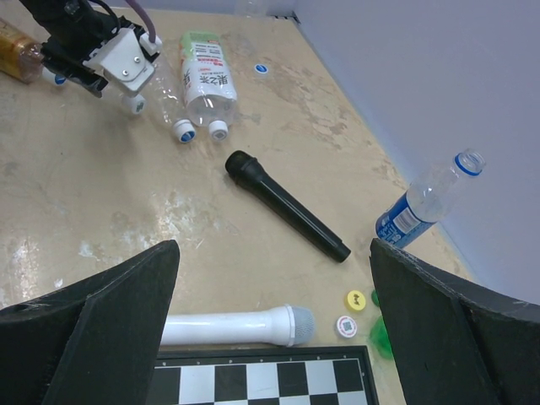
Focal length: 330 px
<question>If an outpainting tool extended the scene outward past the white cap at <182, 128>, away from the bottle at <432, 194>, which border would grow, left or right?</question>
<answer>left</answer>
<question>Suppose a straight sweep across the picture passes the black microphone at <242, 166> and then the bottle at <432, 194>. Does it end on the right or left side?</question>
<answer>right</answer>
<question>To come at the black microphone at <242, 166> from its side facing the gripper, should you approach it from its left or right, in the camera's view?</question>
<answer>right</answer>
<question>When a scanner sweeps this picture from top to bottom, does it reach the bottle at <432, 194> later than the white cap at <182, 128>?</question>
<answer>yes</answer>
